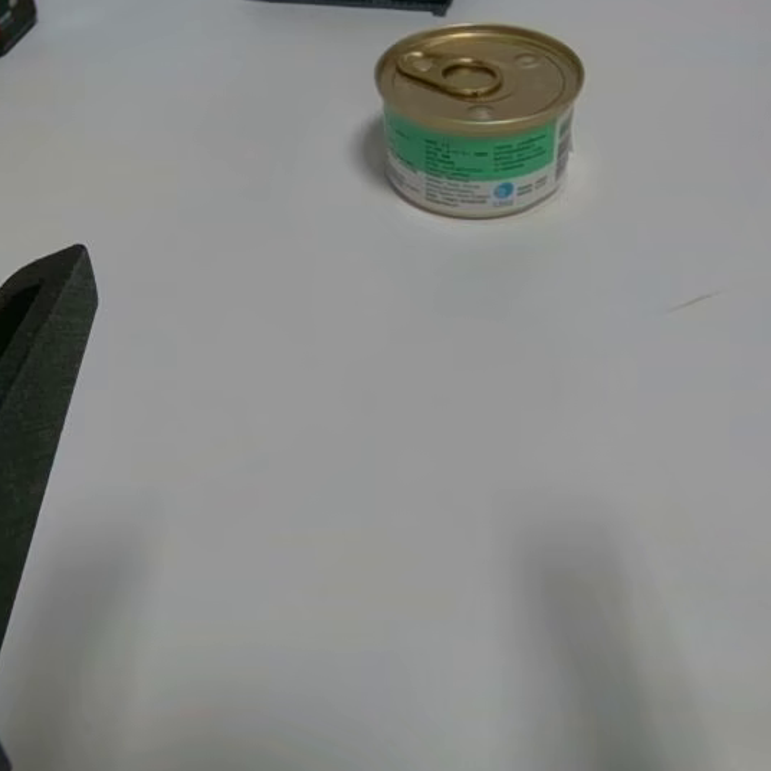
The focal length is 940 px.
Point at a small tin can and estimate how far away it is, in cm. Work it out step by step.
Location: (479, 84)
Edges: (384, 121), (571, 121)
Size in the image = 571 - 384 = 187 px
Physical size ~ 6.0 cm
Distance from the camera = focal length * physical size / size in the image = 940 * 6.0 / 187 = 30.2 cm
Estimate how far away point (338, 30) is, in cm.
43.0
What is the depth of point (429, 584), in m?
0.21
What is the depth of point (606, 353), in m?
0.26
